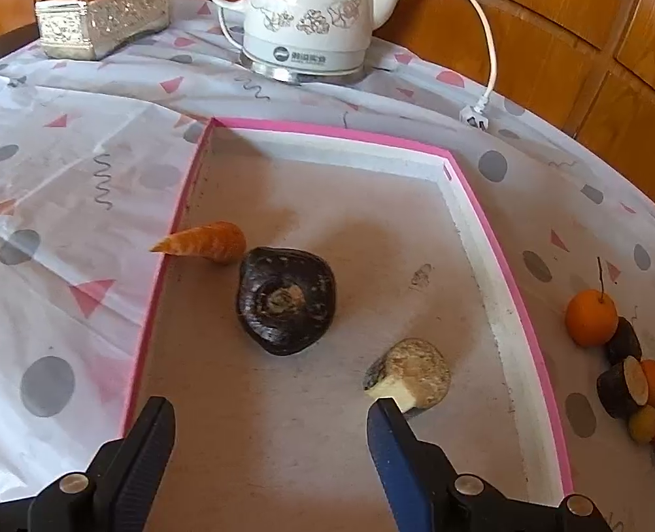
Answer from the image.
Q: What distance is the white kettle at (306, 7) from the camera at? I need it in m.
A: 0.353 meters
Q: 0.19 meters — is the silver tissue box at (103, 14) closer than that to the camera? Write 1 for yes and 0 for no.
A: 0
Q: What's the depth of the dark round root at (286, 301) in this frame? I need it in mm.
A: 177 millimeters
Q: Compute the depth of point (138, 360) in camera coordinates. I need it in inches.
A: 5.5 inches
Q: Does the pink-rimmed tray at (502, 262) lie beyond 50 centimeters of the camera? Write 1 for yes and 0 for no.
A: 0
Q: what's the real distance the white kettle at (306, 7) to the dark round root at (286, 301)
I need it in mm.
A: 333 millimeters
